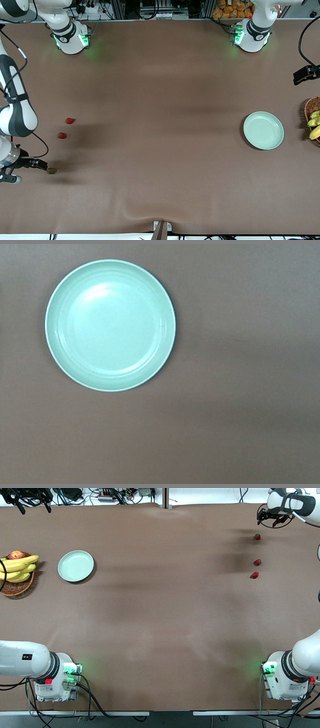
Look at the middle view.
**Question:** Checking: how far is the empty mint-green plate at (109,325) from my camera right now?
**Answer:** Approx. 0.55m.

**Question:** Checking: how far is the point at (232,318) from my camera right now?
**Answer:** Approx. 0.56m.

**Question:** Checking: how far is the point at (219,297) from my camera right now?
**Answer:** Approx. 0.56m.

